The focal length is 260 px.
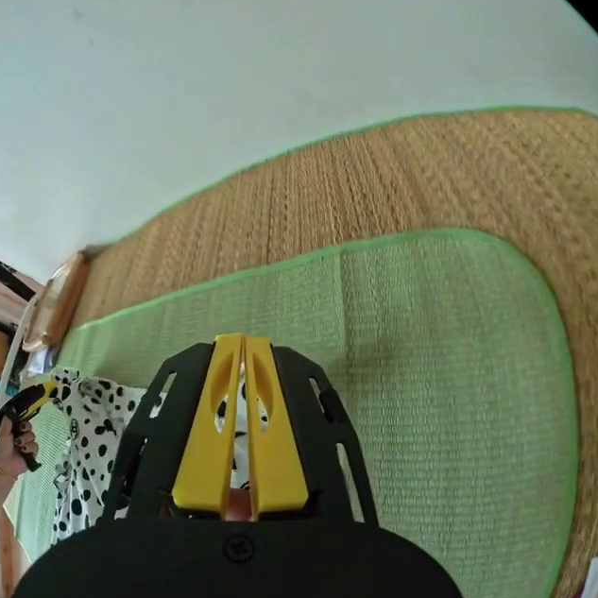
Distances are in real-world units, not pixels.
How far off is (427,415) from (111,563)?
234 mm

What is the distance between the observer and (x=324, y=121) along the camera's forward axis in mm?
446

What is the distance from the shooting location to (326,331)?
10.91 inches

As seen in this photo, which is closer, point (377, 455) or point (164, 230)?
point (377, 455)

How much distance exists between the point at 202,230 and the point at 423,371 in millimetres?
428

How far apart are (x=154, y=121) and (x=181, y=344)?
447 millimetres

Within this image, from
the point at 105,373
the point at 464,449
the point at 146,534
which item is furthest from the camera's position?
the point at 105,373

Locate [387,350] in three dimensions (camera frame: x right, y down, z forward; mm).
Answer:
(85, 45, 244)

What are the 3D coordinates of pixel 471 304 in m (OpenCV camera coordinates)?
(0.168, -0.001, 0.234)

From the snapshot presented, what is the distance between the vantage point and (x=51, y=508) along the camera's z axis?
0.923ft

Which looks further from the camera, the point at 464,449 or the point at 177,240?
the point at 177,240

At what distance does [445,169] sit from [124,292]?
63.8cm

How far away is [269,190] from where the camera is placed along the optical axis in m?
0.447

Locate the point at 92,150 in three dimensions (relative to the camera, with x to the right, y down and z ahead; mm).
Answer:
(-437, -367, 437)

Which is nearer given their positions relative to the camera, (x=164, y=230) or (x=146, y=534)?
(x=146, y=534)

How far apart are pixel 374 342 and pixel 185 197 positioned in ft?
1.797

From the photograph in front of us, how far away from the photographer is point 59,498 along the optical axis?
27.6 centimetres

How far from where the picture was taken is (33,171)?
42.6cm

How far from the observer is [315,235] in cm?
35.5

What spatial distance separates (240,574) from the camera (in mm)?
31

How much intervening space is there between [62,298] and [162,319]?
1.654 ft

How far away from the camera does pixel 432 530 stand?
148mm

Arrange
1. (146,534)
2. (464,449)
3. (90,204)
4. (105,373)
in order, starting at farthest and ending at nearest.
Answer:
(90,204), (105,373), (464,449), (146,534)
